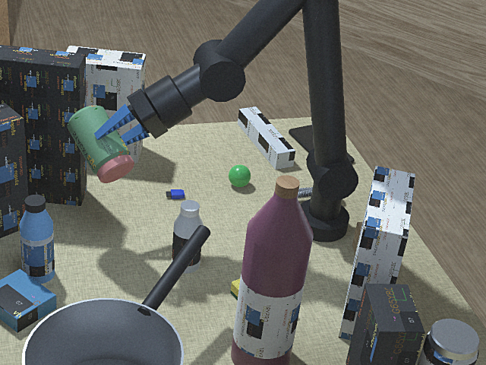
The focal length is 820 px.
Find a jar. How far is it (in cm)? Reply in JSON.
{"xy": [450, 344], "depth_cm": 106.4}
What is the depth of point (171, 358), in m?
1.102
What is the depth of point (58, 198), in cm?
145.6
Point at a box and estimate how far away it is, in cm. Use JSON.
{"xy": [380, 239], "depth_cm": 114.1}
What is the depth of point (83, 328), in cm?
112.7
